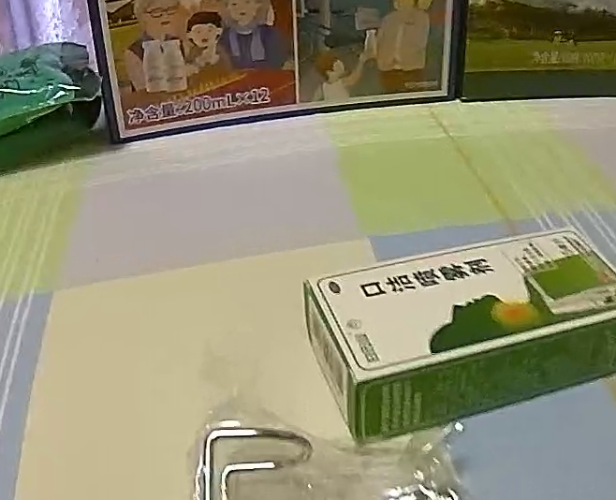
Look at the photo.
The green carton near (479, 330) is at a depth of 9 inches.
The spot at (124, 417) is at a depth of 9 inches.
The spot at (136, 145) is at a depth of 16 inches.
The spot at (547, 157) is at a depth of 15 inches.
